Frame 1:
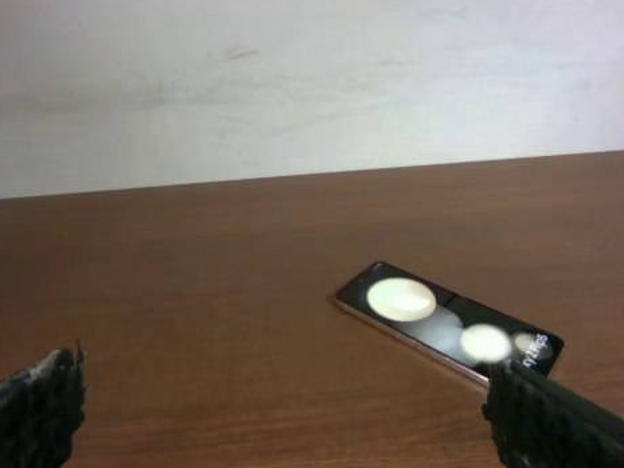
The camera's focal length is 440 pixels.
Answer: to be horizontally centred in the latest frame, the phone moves left.
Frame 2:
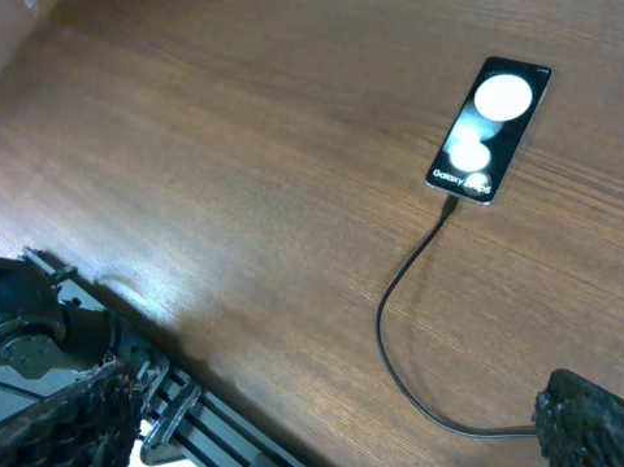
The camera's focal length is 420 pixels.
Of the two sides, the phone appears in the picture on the right.
